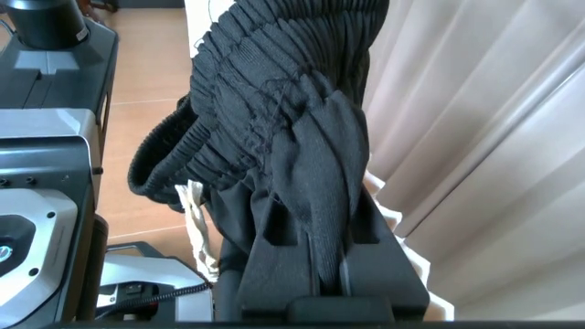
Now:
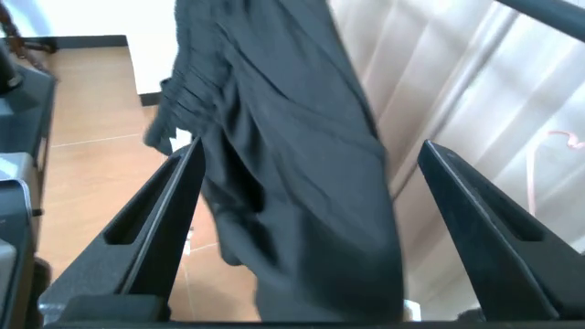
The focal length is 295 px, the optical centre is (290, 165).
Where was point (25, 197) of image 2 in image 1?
[88, 155]
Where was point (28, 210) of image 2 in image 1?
[90, 168]
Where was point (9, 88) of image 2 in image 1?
[77, 41]
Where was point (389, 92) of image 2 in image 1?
[462, 74]
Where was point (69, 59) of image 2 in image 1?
[128, 19]
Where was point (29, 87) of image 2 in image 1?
[95, 42]
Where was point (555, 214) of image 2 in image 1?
out of view
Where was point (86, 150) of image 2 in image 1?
[140, 110]
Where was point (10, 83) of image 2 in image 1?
[78, 37]
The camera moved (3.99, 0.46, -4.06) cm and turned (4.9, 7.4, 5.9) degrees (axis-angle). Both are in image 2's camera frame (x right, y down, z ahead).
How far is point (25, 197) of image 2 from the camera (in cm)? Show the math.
Match in image 1: (88, 155)
Lens distortion: too large to triangulate
Depth by eye ≈ 37.5 cm
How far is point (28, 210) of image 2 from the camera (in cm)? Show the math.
Match in image 1: (90, 168)
Lens distortion: too large to triangulate
Depth by eye ≈ 37.4 cm
